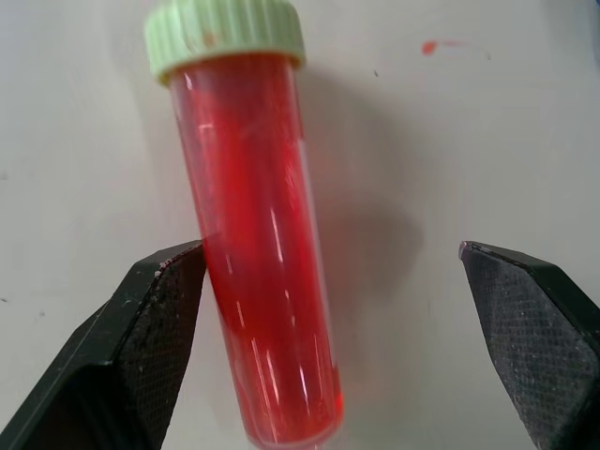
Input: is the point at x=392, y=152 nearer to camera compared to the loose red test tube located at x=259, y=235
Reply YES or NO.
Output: NO
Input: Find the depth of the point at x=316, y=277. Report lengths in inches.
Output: 3.8 inches
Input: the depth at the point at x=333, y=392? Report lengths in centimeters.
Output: 10.5 centimeters
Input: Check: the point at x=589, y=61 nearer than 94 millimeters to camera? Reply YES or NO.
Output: NO
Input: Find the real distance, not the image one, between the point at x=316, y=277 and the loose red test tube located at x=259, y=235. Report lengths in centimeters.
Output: 2.1 centimeters
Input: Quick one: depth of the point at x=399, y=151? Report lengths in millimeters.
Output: 117 millimeters
